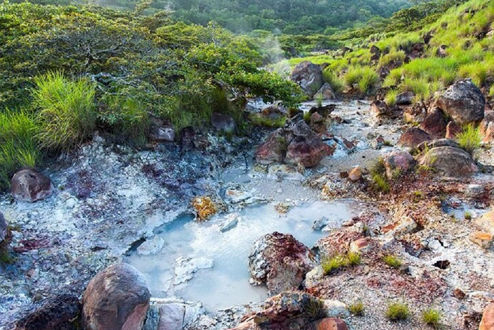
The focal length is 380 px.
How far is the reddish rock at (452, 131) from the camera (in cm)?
551.6
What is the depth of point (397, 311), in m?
2.52
